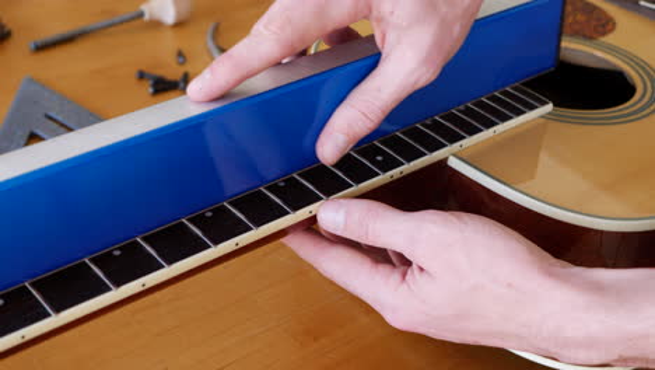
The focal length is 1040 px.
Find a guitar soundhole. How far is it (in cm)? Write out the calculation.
Location: (584, 87)
Edges: (526, 83), (634, 90)
Span in pixels = sqrt((634 - 526)**2 + (90 - 83)**2) = 108 px
True span ~ 8.0 cm
Distance from the camera = focal length * true span / span in pixels = 1040 * 8.0 / 108 = 77.0 cm
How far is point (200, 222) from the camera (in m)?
0.534
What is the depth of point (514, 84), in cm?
66.2
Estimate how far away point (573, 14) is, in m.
0.801
